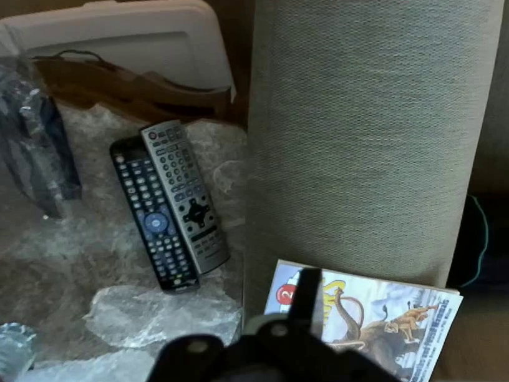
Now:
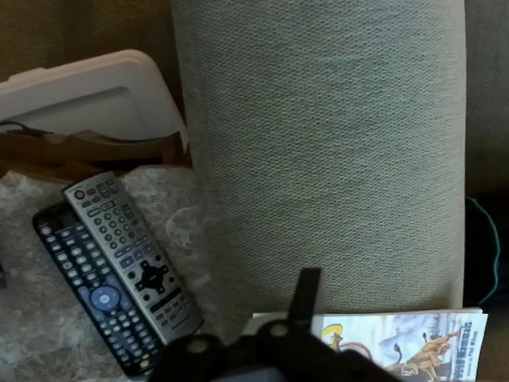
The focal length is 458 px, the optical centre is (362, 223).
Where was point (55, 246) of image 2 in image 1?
[124, 173]
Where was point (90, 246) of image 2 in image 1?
[152, 178]
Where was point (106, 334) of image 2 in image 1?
[151, 251]
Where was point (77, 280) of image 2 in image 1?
[137, 204]
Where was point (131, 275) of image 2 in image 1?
[181, 208]
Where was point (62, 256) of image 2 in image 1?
[128, 182]
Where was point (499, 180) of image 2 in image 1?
[501, 183]
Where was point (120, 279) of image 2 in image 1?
[171, 210]
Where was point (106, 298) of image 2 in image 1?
[157, 222]
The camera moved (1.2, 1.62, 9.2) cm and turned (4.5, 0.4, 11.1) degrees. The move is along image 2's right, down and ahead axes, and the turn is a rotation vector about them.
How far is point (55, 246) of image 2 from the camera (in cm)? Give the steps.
Same point in image 1: (124, 173)
Lens distortion: small
With the camera's turn undone = (124, 173) rotated by (-4.5, -0.4, -11.1) degrees = (119, 256)
Parallax in x = 119 - 55 = 64 px
Pixels from centre = 119 - 362 = -243 px
Depth = (focal length * move right - pixels from centre * move ahead) / parallax = (458 * 1.2 - (-243) * 9.2) / 64 = (549.6 - (-2235.6)) / 64 = 2785.2 / 64 = 43.5 cm
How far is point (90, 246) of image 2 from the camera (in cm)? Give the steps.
Same point in image 1: (152, 178)
Lens distortion: small
With the camera's turn undone = (152, 178) rotated by (-4.5, -0.4, -11.1) degrees = (147, 255)
Parallax in x = 147 - 90 = 57 px
Pixels from centre = 147 - 362 = -215 px
Depth = (focal length * move right - pixels from centre * move ahead) / parallax = (458 * 1.2 - (-215) * 9.2) / 57 = (549.6 - (-1978)) / 57 = 2527.6 / 57 = 44.3 cm
